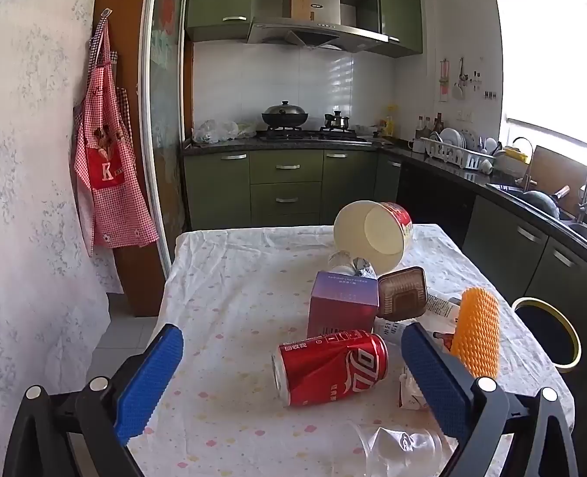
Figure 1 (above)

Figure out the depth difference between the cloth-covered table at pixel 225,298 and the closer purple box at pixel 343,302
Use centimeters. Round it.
11 cm
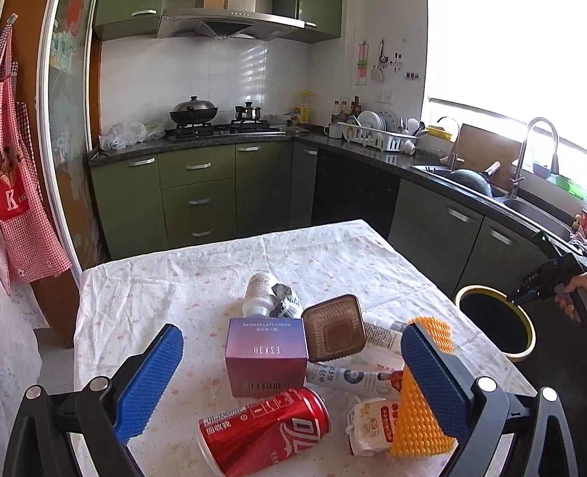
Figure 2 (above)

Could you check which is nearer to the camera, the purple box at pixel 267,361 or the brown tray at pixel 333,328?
the purple box
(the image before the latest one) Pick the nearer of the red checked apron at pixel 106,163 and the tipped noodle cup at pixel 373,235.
the tipped noodle cup
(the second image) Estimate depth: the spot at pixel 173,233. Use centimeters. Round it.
157 cm
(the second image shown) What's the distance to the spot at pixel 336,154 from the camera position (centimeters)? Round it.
138 cm
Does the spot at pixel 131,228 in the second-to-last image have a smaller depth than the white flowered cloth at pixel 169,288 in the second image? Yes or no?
no
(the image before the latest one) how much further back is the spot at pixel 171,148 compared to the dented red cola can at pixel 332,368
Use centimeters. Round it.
108 cm
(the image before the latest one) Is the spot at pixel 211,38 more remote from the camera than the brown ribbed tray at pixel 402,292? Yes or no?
yes
